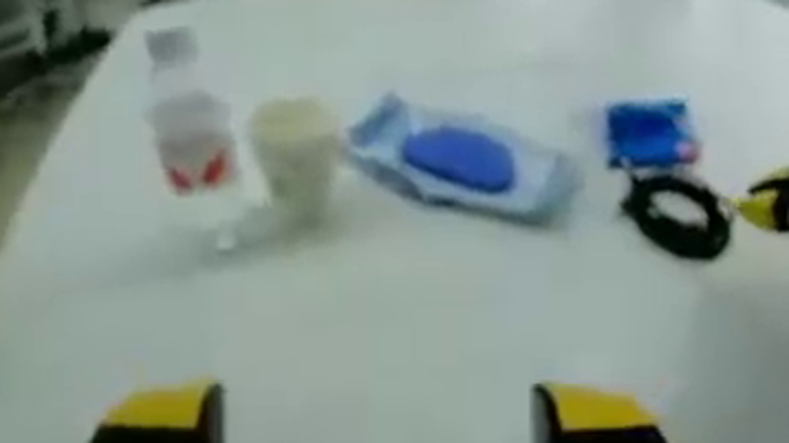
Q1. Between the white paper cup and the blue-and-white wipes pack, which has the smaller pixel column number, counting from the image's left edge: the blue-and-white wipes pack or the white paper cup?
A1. the white paper cup

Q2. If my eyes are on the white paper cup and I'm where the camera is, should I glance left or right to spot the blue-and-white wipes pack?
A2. right

